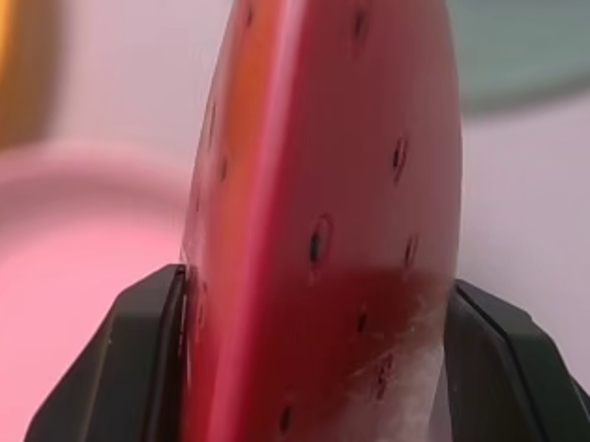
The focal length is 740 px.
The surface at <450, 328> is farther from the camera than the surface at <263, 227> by 0.051 m.
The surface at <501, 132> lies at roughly 0.184 m from the camera.
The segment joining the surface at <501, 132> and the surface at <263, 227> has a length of 0.124 m.
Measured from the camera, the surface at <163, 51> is 0.207 m away.
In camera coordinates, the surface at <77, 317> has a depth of 0.223 m.
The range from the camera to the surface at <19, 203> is 0.212 m.
